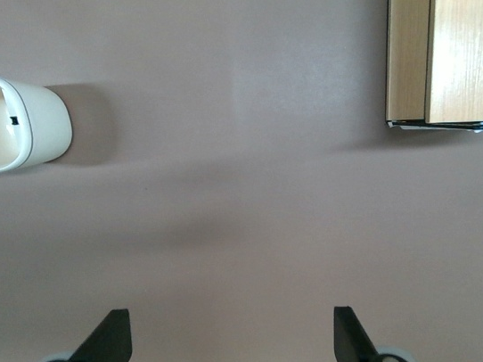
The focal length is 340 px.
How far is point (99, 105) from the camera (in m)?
0.580
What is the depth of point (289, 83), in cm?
56.7
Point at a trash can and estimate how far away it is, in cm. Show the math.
Position in the image: (18, 120)
Edges: (20, 83), (20, 167)
Size in the image = 167 − 83 = 84 px
Real size ≈ 11.6 cm
Distance from the camera = focal length × real size ÷ size in the image = 340 × 11.6 ÷ 84 = 47.0 cm
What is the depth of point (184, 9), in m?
0.547
